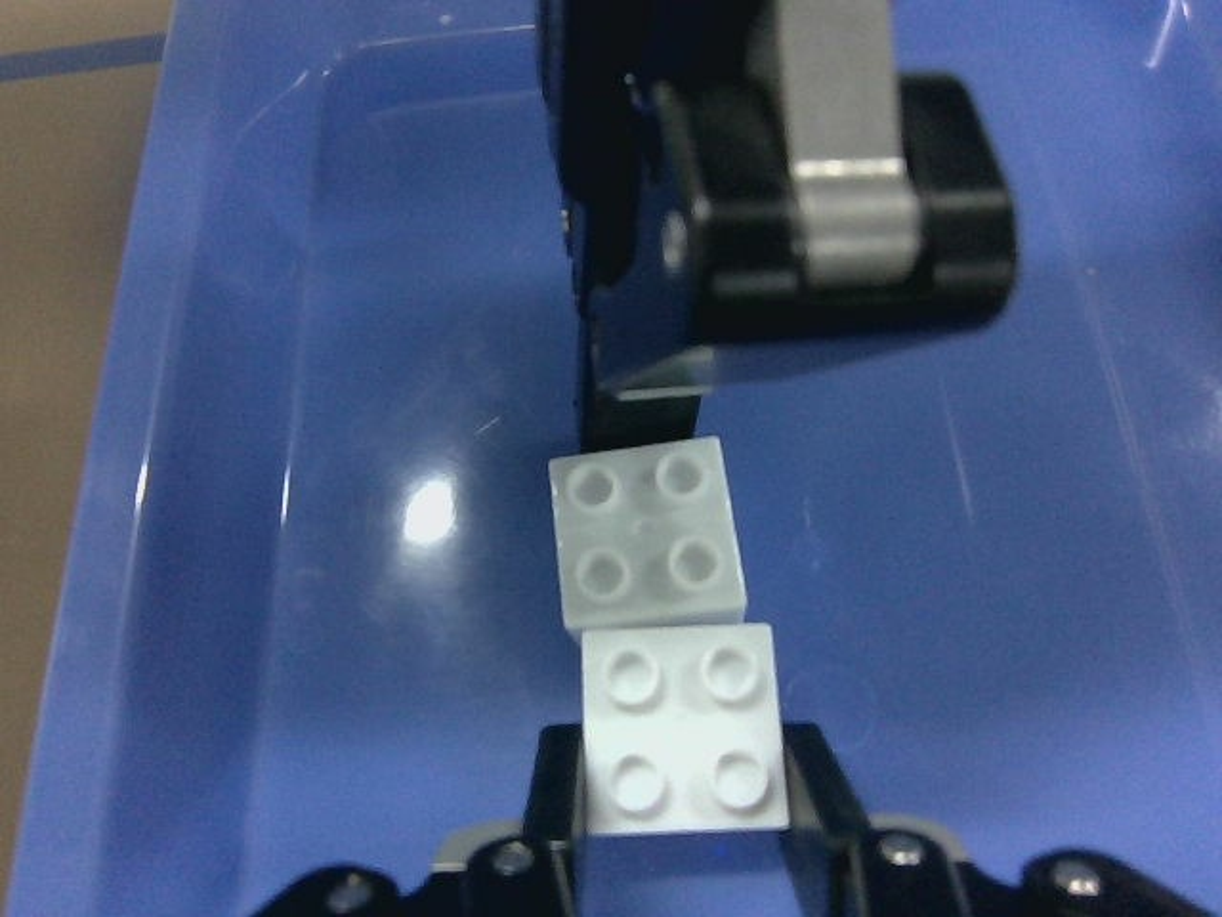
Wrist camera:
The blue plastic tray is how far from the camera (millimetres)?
178
